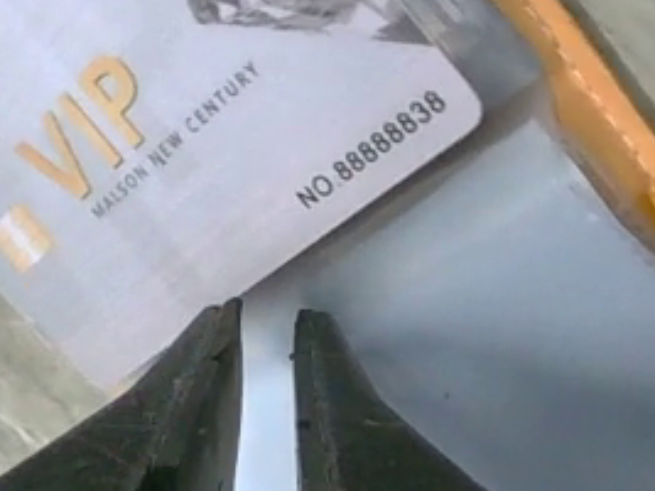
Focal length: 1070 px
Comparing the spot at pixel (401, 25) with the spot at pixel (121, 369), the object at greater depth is the spot at pixel (121, 369).
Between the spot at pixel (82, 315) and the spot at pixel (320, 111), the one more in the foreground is the spot at pixel (320, 111).
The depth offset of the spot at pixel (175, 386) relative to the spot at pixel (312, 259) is -32 millimetres.
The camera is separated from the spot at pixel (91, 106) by 142 millimetres.
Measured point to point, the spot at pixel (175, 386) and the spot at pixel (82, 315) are 58 millimetres apart.
